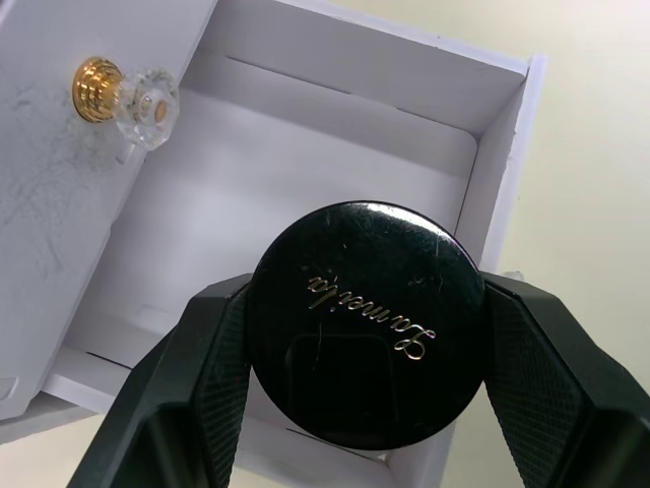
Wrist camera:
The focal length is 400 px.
Is the black compact skinnier than 70 mm? Write 1 for yes and 0 for no. -> 1
Using the wrist camera's axes, express the position of the crystal knob near (140,99) relative to the black compact near (369,329) as left/right, up/down and forward/back distances. Measure in millimeters. -> left by 48 mm; up by 47 mm; forward by 10 mm
